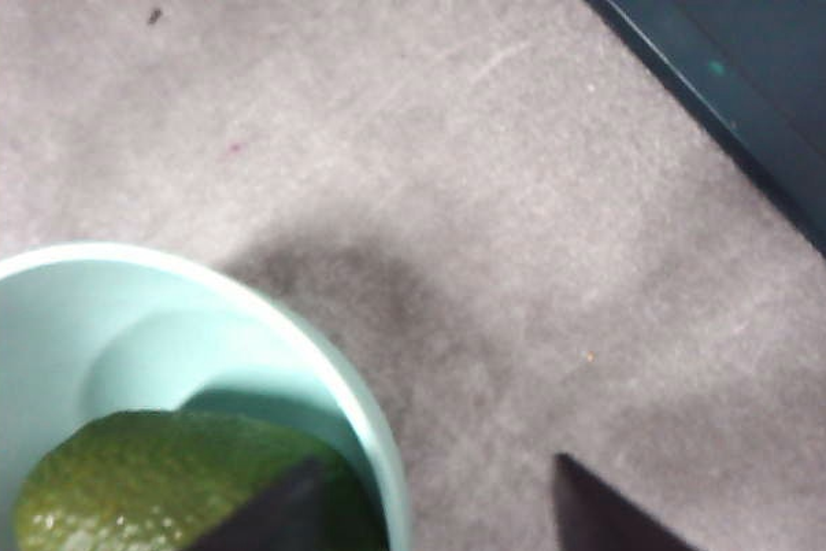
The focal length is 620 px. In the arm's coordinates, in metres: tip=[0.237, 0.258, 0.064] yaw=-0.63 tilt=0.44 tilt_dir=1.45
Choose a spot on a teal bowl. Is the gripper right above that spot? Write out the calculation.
Teal bowl: at (102, 329)
Where the gripper would land: (469, 441)
Gap right in the picture ≈ -0.087 m
Gap up in the picture ≈ 0.028 m
Picture right, in the arm's axes = (cos(yaw), sin(yaw)) = (cos(-0.63), sin(-0.63)) = (0.808, -0.589)
Picture up, in the arm's axes = (-sin(yaw), cos(yaw)) = (0.589, 0.808)
Move = gap right · picture right + gap up · picture up = -0.087 · (0.808, -0.589) + 0.028 · (0.589, 0.808) = (-0.054, 0.074) m
Goal = tip + move = (0.237, 0.258) + (-0.054, 0.074) = (0.183, 0.332) m
Length of the move = √((-0.054)² + 0.074²) = 0.092 m
Lined up (within 0.02 m)? 0.092 ≥ 0.02, so no
